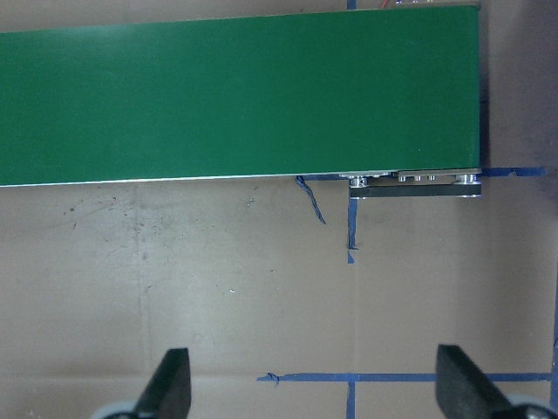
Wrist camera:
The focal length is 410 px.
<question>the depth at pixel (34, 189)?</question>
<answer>Around 48.0 cm.</answer>
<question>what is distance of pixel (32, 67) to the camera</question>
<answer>Looks like 39.7 cm.</answer>
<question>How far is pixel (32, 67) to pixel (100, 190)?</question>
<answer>~14.6 cm</answer>
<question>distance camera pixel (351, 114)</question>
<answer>I'd estimate 38.8 cm.</answer>
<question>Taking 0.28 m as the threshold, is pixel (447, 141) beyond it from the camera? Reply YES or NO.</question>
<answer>YES.</answer>
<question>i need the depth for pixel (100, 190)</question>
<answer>Depth: 47.7 cm.</answer>
